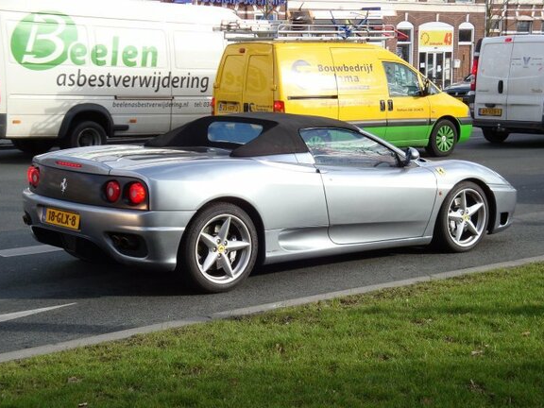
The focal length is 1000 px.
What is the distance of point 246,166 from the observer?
296 inches

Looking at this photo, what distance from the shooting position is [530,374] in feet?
16.2

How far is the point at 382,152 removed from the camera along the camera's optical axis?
8.61 metres

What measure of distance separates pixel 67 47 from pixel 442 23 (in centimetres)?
4314

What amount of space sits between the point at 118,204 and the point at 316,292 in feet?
5.28

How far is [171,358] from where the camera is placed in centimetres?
527

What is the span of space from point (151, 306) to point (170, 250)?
0.41 m

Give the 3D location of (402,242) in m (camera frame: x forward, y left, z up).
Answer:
(8.52, -1.11, -0.33)

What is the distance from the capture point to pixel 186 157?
25.1 ft

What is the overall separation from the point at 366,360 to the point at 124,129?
43.6 feet

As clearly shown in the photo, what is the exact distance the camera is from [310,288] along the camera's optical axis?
758cm

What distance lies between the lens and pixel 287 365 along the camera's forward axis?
16.8 ft

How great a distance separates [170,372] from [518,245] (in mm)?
5277

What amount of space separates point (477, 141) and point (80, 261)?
15340mm

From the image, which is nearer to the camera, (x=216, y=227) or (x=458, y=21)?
(x=216, y=227)

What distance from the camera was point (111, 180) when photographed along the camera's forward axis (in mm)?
7061

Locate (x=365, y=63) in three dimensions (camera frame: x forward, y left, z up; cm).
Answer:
(1636, -154, 229)

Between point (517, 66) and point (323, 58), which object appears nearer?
point (323, 58)

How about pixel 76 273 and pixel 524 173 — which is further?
pixel 524 173

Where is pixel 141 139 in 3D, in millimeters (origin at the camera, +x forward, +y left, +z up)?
(22528, 2943, 1456)

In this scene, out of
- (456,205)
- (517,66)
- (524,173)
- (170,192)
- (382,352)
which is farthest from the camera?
(517,66)

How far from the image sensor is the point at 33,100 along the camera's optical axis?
16465 mm

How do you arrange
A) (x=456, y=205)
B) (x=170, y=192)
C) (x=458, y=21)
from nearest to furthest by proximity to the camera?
(x=170, y=192) < (x=456, y=205) < (x=458, y=21)
